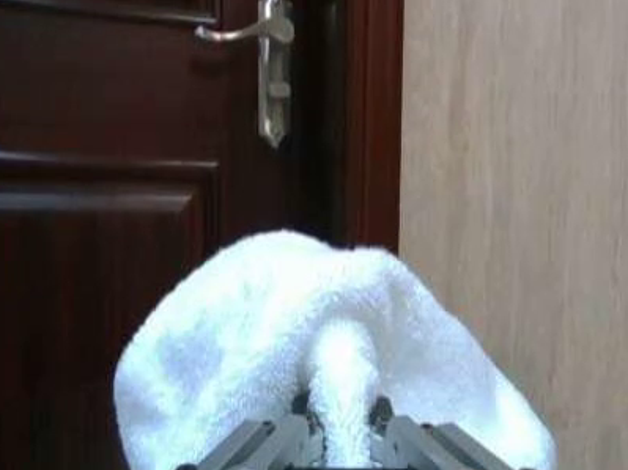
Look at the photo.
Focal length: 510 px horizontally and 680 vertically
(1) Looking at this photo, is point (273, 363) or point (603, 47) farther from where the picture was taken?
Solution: point (603, 47)
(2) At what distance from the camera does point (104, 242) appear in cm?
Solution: 62.4 cm
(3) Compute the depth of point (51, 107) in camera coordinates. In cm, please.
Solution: 59.9 cm
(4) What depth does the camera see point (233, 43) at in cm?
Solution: 65.4 cm
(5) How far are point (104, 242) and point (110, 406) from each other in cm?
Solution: 15.3 cm
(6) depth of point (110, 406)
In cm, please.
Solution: 63.6 cm
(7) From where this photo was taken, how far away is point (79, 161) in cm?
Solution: 61.0 cm
